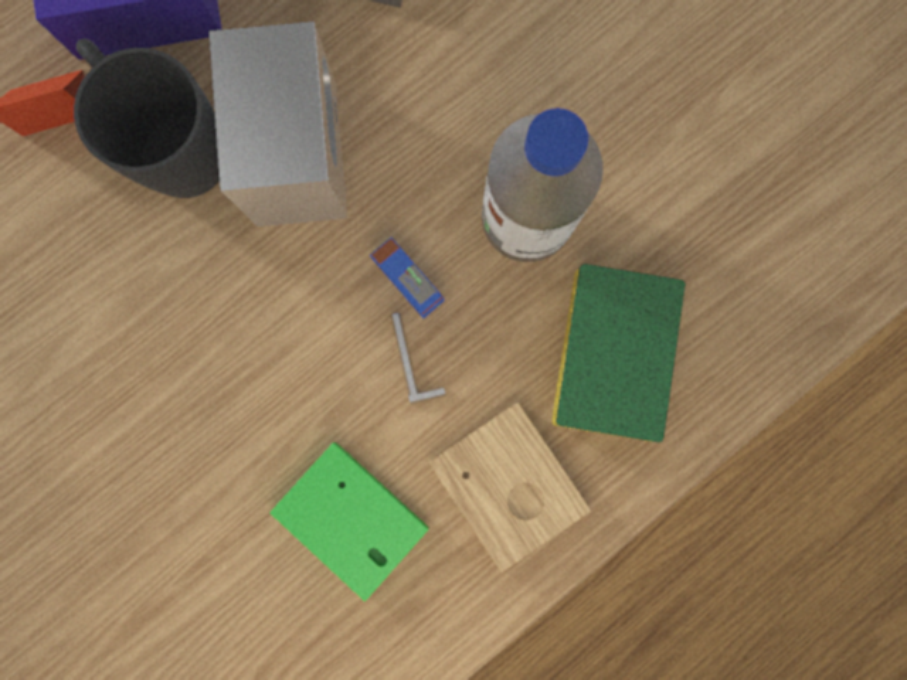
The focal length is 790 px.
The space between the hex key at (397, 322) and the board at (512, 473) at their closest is 2.9 centimetres.
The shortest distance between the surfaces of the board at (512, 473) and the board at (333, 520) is 2.3 centimetres.
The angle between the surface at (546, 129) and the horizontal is 0°.
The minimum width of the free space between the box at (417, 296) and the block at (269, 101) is 3.3 centimetres.
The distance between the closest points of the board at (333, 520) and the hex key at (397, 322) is 5.1 centimetres.
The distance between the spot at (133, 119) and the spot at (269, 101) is 12.1 centimetres.
